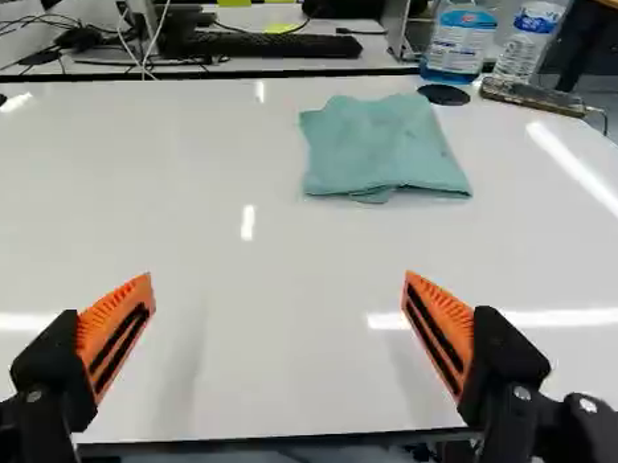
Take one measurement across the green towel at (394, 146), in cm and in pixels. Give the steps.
Real size ≈ 18.5 cm
Edges: (307, 150), (447, 144)
Size in the image = sqrt((447 - 307)^2 + (150 - 144)^2) = 140 px
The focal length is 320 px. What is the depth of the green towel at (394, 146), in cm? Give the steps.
Distance = focal length * real size / size in the image = 320 * 18.5 / 140 = 42.3 cm
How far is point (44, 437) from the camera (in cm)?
9.3
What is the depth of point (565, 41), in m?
2.232
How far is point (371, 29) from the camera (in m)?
0.854
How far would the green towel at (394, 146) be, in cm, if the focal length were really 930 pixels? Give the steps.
Distance = focal length * real size / size in the image = 930 * 18.5 / 140 = 122.9 cm
